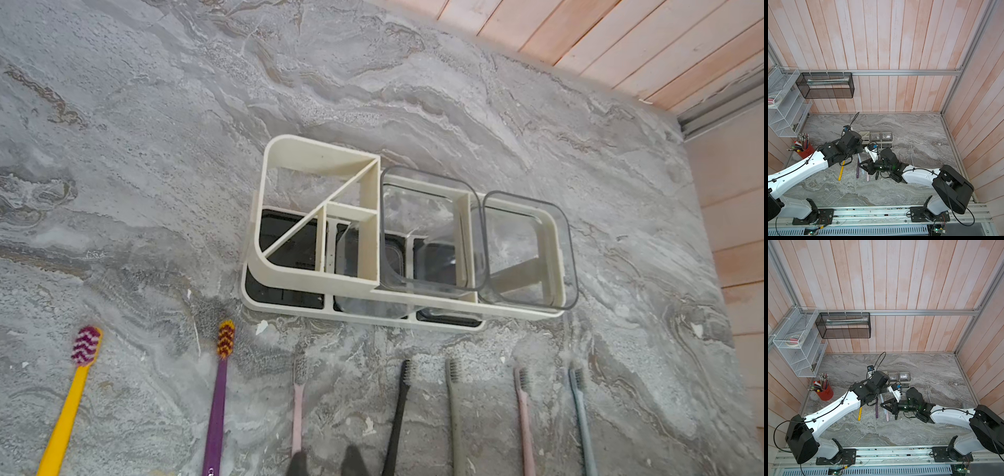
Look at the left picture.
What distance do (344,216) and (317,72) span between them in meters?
0.220

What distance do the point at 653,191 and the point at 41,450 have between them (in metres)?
0.706

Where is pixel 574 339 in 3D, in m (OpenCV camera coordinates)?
(0.201, 0.103, 0.411)

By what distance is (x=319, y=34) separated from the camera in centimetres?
38.7

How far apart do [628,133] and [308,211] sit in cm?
49.1

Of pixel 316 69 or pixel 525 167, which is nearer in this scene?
pixel 316 69

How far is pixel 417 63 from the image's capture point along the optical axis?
0.435 meters

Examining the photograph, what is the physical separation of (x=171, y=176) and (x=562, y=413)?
1.379 ft

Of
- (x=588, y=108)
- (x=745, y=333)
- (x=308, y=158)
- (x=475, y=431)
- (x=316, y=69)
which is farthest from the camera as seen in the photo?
(x=745, y=333)

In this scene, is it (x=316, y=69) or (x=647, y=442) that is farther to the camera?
(x=647, y=442)

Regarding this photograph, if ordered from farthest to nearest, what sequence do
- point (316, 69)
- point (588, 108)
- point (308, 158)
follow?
point (588, 108) → point (316, 69) → point (308, 158)

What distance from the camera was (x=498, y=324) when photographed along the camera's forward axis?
372mm

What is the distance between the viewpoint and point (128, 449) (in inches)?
8.15

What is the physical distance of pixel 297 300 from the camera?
27.2 cm

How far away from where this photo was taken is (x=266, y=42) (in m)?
0.355

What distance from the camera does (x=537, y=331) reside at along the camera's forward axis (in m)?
0.391

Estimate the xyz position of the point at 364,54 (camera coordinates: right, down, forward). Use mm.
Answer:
(-23, -189, 405)

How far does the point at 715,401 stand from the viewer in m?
0.478

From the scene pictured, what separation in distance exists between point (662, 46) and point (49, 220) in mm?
735

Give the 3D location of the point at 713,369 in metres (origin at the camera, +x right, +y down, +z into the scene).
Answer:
(0.397, 0.153, 0.495)

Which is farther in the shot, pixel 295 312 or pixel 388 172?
pixel 295 312

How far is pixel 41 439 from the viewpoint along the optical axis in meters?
0.187

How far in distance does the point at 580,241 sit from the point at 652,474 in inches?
9.29
